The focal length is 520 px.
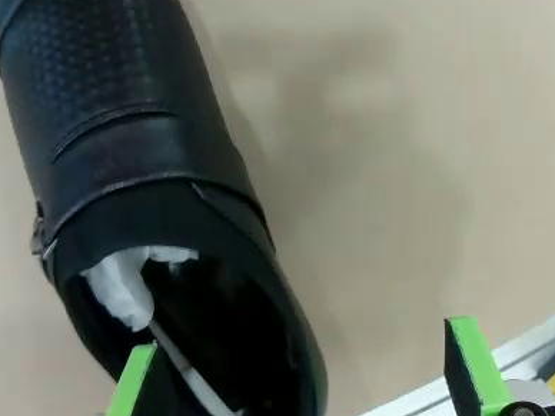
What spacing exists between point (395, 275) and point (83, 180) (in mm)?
160

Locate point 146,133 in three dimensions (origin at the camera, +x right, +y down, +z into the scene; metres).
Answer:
(-0.038, -0.022, 0.148)

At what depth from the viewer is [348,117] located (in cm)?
23.0

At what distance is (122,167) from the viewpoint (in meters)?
0.142

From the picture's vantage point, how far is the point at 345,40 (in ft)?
0.732

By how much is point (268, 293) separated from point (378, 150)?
0.110 meters

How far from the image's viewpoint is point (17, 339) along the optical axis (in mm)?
242

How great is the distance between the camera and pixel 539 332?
0.415m

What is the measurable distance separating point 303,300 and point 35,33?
0.550 ft

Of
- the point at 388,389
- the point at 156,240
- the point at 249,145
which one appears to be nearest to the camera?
the point at 156,240

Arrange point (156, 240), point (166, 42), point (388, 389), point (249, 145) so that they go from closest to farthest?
point (156, 240)
point (166, 42)
point (249, 145)
point (388, 389)

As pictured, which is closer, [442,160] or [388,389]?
[442,160]

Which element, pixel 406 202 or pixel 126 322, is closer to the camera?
pixel 126 322

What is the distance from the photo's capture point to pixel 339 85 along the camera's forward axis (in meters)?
0.227

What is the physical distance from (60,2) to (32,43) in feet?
0.060

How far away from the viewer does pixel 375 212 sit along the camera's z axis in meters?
0.240

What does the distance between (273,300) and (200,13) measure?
0.134 m

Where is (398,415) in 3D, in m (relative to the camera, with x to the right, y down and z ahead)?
(0.105, 0.184, 0.425)

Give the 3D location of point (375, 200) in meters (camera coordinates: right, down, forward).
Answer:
(0.046, -0.003, 0.239)

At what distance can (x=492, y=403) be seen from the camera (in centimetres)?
9.6

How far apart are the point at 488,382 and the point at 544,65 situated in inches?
7.51

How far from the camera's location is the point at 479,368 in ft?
0.355
